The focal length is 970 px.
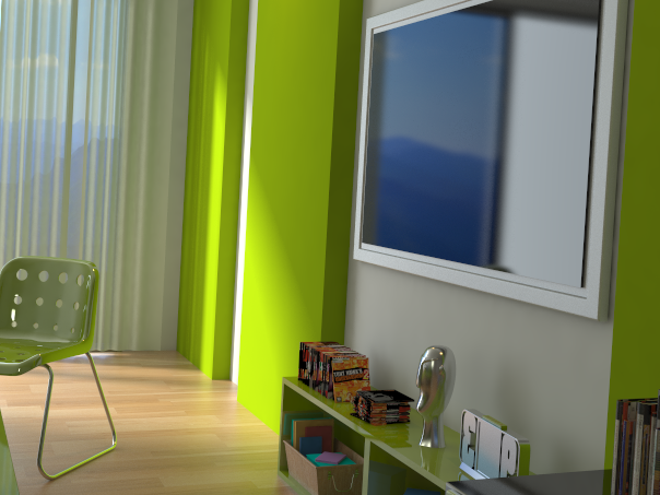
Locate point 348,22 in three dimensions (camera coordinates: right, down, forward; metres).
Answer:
(0.07, -0.89, 3.81)

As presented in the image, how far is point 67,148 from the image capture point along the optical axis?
18.8 ft

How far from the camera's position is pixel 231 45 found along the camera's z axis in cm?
528

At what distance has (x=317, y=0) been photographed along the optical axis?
13.2 ft

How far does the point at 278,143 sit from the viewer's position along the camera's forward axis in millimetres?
4452

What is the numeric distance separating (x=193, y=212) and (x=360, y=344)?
2.40m

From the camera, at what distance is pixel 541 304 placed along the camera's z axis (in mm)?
2589

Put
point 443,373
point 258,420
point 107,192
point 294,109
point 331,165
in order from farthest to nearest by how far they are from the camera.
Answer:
point 107,192 → point 258,420 → point 294,109 → point 331,165 → point 443,373

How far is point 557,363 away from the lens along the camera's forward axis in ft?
8.43

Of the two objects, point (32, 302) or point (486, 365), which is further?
point (32, 302)

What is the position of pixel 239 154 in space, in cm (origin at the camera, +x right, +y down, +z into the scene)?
(-50, -51, 535)

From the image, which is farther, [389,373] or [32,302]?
[32,302]

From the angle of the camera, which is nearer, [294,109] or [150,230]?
[294,109]

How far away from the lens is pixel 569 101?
249 centimetres

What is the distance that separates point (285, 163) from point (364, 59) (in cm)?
73

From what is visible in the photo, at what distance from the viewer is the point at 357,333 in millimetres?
3802

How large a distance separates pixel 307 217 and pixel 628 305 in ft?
6.81

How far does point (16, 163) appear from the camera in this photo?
18.6 feet

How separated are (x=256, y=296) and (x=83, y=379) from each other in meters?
1.20

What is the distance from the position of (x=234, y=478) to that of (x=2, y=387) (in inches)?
71.7

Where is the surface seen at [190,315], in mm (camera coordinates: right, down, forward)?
(-844, 409, 5906)

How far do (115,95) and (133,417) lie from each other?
2171 millimetres

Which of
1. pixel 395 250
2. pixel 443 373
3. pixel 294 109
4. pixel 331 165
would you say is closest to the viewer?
pixel 443 373
